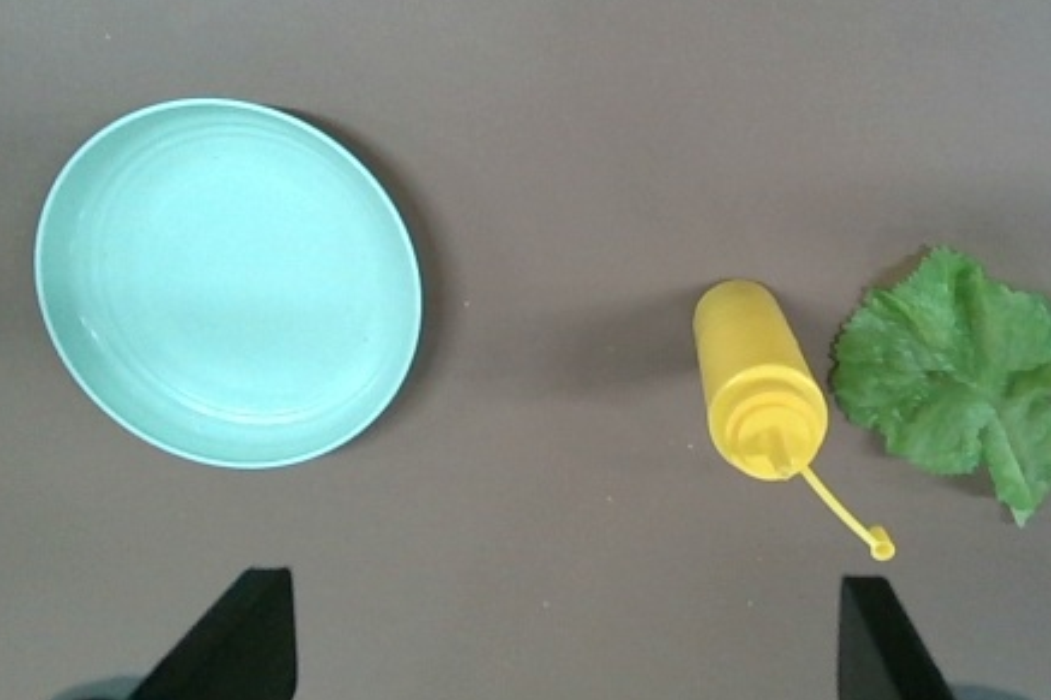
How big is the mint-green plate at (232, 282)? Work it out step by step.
Actual size ≈ 19.7 cm
Edge pixels: (37, 283), (419, 283)
Apparent size = 419 - 37 = 382 px
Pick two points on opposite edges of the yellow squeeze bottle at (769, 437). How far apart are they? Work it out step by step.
Actual size ≈ 4.4 cm
Edge pixels: (727, 459), (826, 409)
Apparent size = √((826 - 727)² + (459 - 409)²) = 111 px
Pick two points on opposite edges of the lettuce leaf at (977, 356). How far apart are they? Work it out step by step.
Actual size ≈ 10.4 cm
Edge pixels: (918, 465), (1014, 292)
Apparent size = √((1014 - 918)² + (465 - 292)²) = 198 px
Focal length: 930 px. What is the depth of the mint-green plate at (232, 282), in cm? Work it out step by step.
Depth = focal length · actual size / apparent size = 930 · 19.7 / 382 = 48.0 cm
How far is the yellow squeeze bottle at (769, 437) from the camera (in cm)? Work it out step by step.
Depth = focal length · actual size / apparent size = 930 · 4.4 / 111 = 36.9 cm
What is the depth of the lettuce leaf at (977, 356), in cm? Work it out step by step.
Depth = focal length · actual size / apparent size = 930 · 10.4 / 198 = 48.8 cm
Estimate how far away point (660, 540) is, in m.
0.539
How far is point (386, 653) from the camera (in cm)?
55.9
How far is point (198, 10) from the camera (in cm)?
46.3
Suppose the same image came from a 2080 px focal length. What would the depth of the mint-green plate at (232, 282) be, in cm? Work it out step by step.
Depth = focal length · actual size / apparent size = 2080 · 19.7 / 382 = 107.3 cm
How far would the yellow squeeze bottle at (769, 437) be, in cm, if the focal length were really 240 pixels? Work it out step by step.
Depth = focal length · actual size / apparent size = 240 · 4.4 / 111 = 9.5 cm
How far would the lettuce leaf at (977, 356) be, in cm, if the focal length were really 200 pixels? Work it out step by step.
Depth = focal length · actual size / apparent size = 200 · 10.4 / 198 = 10.5 cm
